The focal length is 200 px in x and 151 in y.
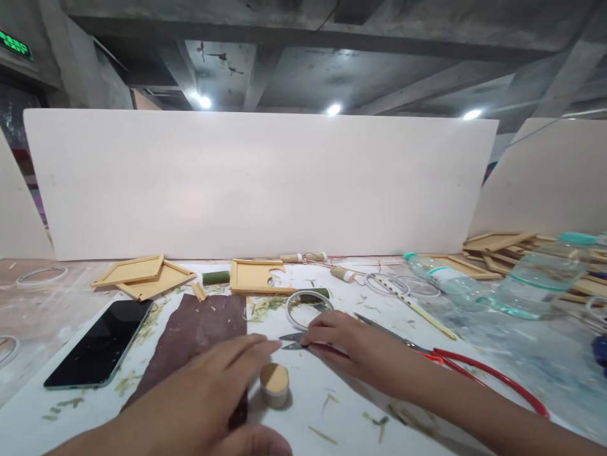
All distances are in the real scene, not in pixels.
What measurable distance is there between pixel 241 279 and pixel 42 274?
49.9cm

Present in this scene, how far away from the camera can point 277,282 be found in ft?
1.513

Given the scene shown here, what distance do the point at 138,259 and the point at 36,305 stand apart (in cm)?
21.4

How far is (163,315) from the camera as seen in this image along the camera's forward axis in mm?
303

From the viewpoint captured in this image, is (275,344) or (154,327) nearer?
(275,344)

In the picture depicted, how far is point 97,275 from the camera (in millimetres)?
372

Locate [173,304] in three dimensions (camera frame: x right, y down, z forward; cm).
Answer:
(-24.5, 19.4, 33.2)

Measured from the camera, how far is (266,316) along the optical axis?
1.165 ft

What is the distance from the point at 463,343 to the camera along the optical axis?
0.410 meters

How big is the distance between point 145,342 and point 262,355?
0.677ft

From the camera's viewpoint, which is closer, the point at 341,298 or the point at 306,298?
the point at 306,298

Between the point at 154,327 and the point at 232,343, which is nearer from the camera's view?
the point at 232,343

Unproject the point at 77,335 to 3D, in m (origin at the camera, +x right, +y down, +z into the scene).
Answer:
(-0.349, 0.227, 0.230)

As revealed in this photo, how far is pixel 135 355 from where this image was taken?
232 millimetres

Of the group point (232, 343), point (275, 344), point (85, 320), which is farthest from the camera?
point (85, 320)

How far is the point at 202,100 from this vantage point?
12.170 ft

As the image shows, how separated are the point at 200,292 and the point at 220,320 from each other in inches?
3.51

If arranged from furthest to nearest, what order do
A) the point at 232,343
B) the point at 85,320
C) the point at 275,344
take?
the point at 85,320 → the point at 275,344 → the point at 232,343

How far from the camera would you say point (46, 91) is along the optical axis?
49.45 inches

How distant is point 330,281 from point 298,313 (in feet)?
0.512

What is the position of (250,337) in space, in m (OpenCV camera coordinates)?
(-0.062, 0.168, 0.226)

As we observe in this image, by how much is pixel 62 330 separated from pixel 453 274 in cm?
77.3

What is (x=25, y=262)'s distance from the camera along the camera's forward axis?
1.192 feet
